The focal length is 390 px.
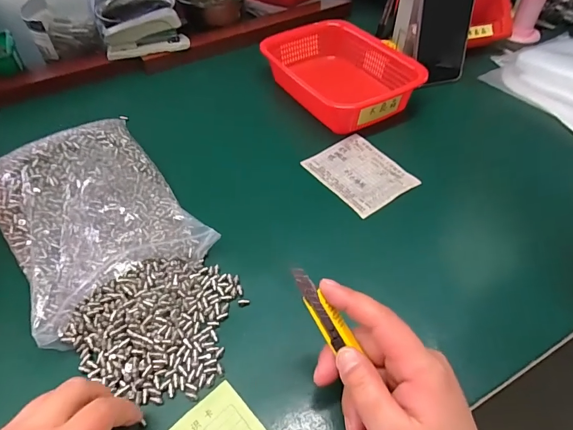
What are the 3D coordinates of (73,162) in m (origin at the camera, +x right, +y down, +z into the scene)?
(-0.223, -0.055, 0.401)

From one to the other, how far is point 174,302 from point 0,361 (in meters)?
0.236

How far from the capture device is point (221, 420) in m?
0.280

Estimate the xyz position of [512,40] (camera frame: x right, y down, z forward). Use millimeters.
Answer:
(389, -300, 665)

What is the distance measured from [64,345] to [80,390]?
7.9 centimetres

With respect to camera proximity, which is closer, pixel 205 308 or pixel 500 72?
pixel 205 308

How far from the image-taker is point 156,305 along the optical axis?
0.326 metres

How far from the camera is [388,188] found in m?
0.431

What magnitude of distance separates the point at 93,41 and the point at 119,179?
1.149ft

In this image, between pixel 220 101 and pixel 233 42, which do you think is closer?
pixel 233 42

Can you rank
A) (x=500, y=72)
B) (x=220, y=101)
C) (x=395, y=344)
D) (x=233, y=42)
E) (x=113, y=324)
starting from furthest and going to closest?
(x=220, y=101) > (x=233, y=42) > (x=500, y=72) > (x=113, y=324) > (x=395, y=344)

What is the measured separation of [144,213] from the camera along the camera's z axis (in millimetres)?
397

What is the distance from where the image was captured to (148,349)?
307 mm

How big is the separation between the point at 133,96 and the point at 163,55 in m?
0.116

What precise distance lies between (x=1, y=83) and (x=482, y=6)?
75.1 cm

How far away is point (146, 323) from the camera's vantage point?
1.047ft

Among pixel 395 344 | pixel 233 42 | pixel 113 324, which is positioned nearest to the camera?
pixel 395 344

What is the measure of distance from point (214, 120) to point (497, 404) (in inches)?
57.63

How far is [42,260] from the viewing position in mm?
358

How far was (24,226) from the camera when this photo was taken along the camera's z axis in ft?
1.208

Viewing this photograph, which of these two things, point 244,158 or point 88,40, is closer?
point 88,40

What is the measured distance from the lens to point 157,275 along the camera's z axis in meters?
0.345

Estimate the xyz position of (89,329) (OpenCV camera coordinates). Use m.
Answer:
(-0.162, 0.094, 0.317)
